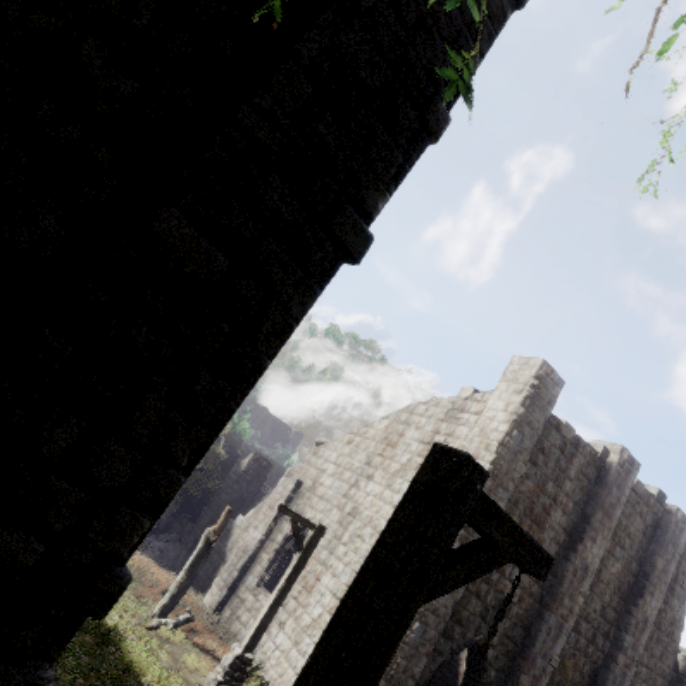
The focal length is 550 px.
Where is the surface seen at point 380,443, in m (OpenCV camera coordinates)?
(1.46, 3.91, 20.92)

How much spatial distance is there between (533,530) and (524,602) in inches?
89.0

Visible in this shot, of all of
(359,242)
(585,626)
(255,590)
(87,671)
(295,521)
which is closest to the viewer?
(359,242)

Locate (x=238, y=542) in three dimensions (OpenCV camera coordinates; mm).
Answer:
(-4465, 8722, 24060)

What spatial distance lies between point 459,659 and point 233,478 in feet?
43.4

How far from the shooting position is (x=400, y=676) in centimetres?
1430

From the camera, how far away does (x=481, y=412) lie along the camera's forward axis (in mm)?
17641

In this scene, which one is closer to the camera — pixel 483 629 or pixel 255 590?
pixel 483 629

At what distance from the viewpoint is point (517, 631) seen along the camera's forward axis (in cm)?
1682

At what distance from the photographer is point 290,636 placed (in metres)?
17.9

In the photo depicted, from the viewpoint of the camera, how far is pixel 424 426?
19.5m

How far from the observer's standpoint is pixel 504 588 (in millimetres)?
16522

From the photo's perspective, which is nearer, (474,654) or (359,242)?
(359,242)

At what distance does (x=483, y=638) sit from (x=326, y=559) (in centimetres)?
572

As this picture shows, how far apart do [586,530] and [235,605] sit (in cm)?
1327

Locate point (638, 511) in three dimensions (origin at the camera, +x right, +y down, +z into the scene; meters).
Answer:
(10.81, 6.19, 19.55)

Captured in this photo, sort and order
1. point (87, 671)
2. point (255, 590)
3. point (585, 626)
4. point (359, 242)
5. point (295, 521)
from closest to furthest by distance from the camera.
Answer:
point (359, 242) → point (87, 671) → point (295, 521) → point (585, 626) → point (255, 590)

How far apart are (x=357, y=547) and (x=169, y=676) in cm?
682

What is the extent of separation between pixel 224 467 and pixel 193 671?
701 inches

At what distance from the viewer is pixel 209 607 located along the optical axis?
21881 millimetres

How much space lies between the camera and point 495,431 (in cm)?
1626

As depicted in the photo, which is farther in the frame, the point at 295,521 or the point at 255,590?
the point at 255,590

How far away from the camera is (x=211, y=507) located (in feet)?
90.1
